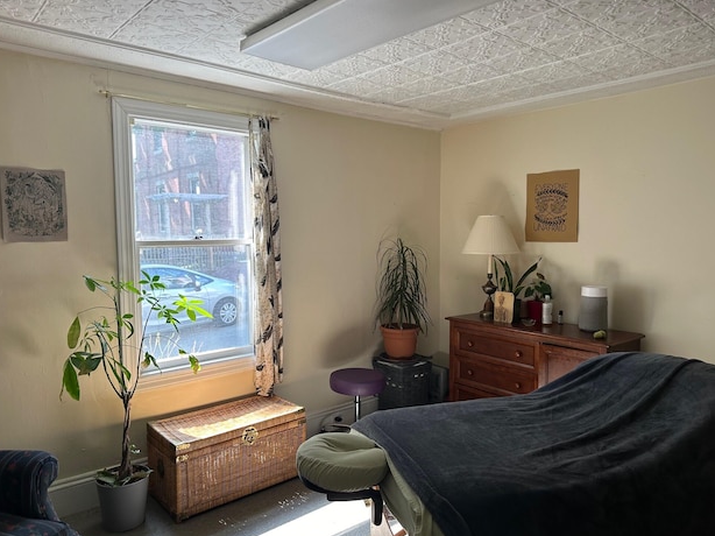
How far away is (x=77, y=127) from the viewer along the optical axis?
107 inches

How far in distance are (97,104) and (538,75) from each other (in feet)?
8.02

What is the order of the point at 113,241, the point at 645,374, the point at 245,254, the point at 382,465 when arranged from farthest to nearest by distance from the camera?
the point at 245,254 → the point at 113,241 → the point at 645,374 → the point at 382,465

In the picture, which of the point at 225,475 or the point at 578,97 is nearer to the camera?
the point at 225,475

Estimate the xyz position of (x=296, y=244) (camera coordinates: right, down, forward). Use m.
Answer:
(-0.43, -0.17, 3.64)

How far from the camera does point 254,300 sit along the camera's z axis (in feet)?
11.2

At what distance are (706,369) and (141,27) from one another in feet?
9.18

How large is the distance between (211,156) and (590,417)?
8.31ft

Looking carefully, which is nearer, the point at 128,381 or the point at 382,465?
the point at 382,465

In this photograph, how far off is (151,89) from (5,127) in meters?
0.76

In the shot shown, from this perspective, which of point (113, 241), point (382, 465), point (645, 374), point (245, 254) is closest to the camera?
point (382, 465)

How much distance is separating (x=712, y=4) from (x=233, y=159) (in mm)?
2561

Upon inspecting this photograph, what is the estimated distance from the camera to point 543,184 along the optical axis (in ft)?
12.4

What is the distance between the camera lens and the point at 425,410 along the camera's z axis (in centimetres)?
232

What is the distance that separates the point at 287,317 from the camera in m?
3.62

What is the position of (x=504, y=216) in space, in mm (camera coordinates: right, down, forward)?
(1144, -403, 4067)

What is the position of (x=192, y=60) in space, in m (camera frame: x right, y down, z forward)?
(-0.85, -1.08, 2.71)

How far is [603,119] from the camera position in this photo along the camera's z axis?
3454 millimetres

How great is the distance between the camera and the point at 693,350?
10.3 feet

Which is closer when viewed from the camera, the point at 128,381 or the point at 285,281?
the point at 128,381

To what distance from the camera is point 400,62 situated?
276cm

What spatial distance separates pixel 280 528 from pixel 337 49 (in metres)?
2.40

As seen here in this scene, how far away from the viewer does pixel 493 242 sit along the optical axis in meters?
3.72
